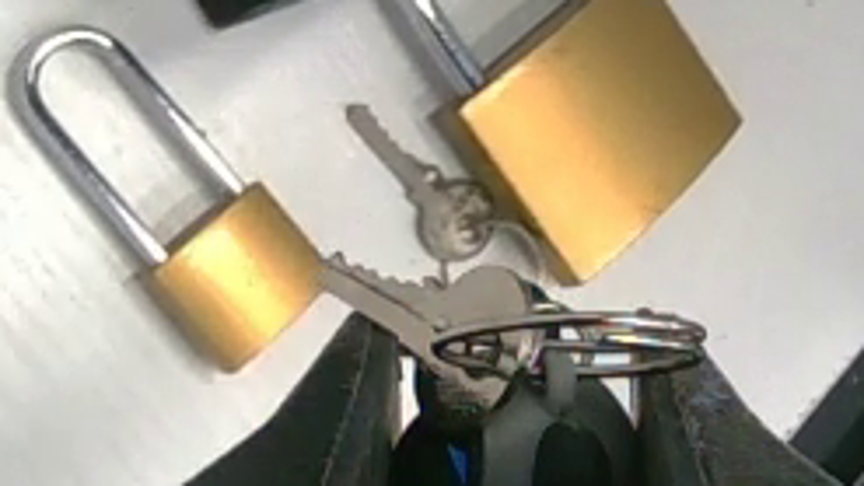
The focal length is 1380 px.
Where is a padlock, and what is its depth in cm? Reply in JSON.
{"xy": [239, 274], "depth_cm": 26.8}
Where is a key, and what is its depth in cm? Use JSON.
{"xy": [456, 211], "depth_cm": 30.7}
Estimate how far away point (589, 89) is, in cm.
31.4
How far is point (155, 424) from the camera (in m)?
0.265
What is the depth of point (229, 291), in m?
0.266
